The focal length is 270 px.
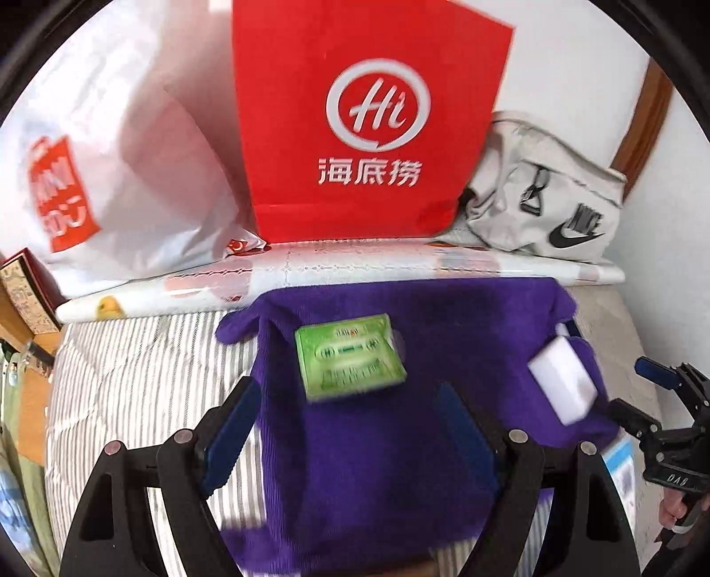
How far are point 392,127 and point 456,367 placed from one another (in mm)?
213

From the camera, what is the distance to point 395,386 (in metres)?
0.210

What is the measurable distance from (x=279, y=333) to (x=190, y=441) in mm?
138

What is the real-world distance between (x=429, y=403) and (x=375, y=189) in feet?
0.650

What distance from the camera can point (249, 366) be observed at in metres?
0.212

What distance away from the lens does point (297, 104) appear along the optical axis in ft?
0.535

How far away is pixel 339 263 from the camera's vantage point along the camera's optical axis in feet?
0.756

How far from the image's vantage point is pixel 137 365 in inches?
7.65

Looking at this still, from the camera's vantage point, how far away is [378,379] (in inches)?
7.34

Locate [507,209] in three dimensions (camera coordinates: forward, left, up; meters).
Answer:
(0.269, -0.186, 0.117)

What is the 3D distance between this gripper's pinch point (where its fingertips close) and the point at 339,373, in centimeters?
5.5

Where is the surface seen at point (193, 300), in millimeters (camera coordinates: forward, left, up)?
(208, 135, 6)

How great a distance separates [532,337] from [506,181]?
18.3cm

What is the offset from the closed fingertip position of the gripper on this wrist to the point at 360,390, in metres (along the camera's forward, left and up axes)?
(0.054, -0.008, -0.023)

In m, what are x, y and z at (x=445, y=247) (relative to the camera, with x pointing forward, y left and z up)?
(0.272, -0.101, 0.064)

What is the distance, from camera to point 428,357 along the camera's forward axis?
22.7 cm

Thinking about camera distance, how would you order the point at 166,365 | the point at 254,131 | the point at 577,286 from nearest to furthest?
the point at 254,131
the point at 166,365
the point at 577,286

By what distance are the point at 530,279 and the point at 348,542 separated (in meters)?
0.300

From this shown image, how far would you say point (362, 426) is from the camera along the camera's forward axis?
0.191 m

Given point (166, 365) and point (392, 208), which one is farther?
point (392, 208)

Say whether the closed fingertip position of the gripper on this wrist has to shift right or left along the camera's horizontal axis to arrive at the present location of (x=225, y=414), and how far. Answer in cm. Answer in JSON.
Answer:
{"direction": "left", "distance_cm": 4.2}

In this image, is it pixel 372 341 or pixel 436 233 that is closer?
pixel 372 341

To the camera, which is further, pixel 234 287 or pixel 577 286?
pixel 577 286

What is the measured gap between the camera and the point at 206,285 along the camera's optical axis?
0.208m

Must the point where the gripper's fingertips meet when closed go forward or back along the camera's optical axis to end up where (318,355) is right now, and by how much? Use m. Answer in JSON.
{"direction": "forward", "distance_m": 0.058}

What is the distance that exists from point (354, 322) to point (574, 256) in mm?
341

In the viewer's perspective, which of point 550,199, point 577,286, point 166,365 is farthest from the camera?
point 577,286
